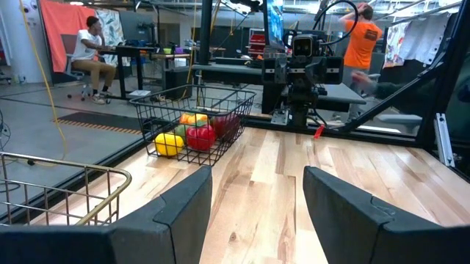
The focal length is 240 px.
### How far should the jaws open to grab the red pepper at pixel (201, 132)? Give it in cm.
6.6cm

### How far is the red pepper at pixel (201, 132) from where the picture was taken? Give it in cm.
54.7cm

